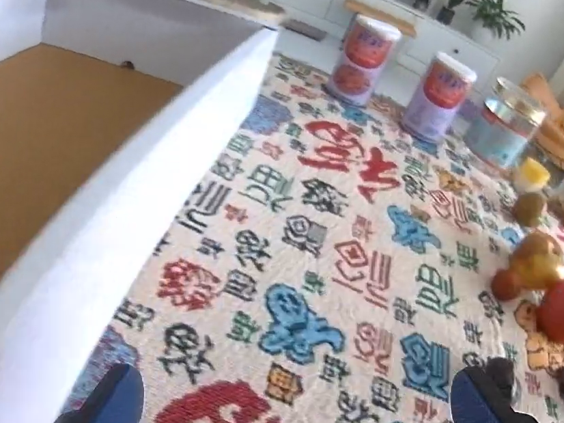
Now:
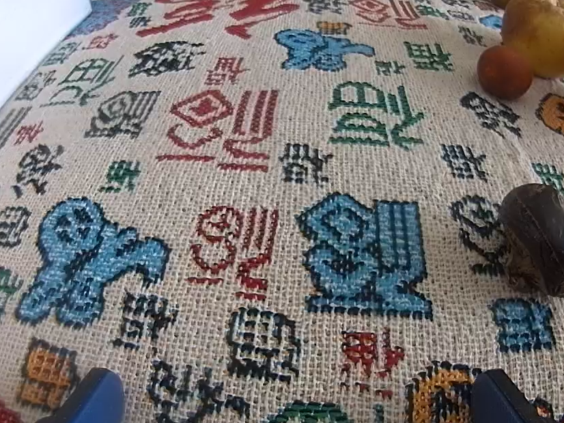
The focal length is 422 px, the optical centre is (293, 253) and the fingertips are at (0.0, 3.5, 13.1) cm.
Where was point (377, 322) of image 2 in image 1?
[428, 397]
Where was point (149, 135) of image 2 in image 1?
[325, 260]
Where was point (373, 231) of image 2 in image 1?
[430, 357]
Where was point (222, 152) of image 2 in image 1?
[366, 289]
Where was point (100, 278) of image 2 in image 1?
[310, 341]
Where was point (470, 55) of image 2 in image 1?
[489, 262]
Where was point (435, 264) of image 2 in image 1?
[452, 379]
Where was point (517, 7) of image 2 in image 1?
[528, 244]
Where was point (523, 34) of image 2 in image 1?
[525, 262]
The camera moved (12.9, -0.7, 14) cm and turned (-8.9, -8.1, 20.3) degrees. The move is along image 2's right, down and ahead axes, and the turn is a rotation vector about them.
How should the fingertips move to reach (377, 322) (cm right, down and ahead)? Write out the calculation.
In image 1: (428, 397)
Lens distortion: too large to triangulate
Depth ≈ 12.6 cm
Right of the camera = (x - centre x) · depth / focal length = (377 - 293) · 12.6 / 422 = 2.5 cm
Down from the camera = (y - centre y) · depth / focal length = (322 - 253) · 12.6 / 422 = 2.1 cm
Offset = (right, down, depth) - fingertips = (2.5, 2.1, 12.6) - (0.0, 3.5, 13.1) = (2.5, -1.4, -0.5) cm
Would the fingertips close on that exact spot? maybe
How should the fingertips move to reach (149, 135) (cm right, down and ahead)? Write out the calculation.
In image 1: (325, 260)
Lens distortion: large, but it has little effect on this depth
Without the rotation = (325, 260) rotated by (8.9, 8.1, -20.3) degrees = (374, 172)
Parallax in x = 374 - 149 = 225 px
Pixels from centre = 374 - 293 = 81 px
Depth = (focal length · move right - pixels from centre · move ahead) / parallax = (422 · 12.9 - 81 · 14) / 225 = (5443.8 - 1134) / 225 = 4309.8 / 225 = 19.2 cm
Right of the camera ≈ -7.0 cm
Down from the camera ≈ -5.7 cm
Offset = (right, down, depth) - fingertips = (-7.0, -5.7, 19.2) - (0.0, 3.5, 13.1) = (-7.0, -9.2, 6.1) cm
Would the fingertips close on that exact spot? no
